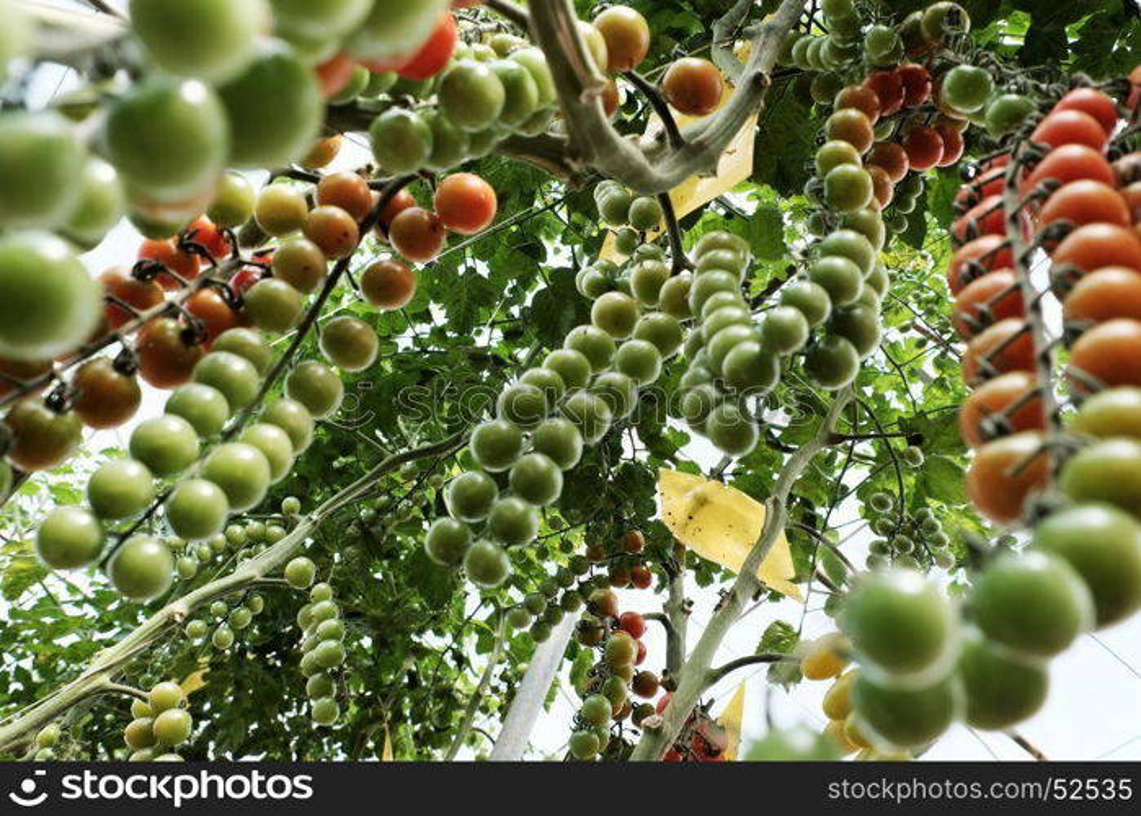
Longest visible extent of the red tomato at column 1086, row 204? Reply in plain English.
It measures roughly 2.5 cm.

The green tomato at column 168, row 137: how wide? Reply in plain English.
Something like 2.9 cm.

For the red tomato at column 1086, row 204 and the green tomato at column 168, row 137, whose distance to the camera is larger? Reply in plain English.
The red tomato is further away.

